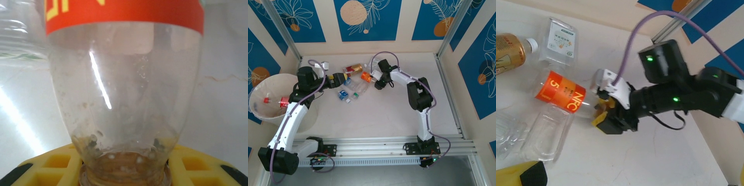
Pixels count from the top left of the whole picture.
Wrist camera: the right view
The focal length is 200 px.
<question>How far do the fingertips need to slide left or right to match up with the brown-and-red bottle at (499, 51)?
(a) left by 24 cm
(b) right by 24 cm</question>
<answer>a</answer>
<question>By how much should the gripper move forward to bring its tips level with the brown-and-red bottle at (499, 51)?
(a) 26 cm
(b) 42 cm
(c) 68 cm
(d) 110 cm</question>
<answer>a</answer>
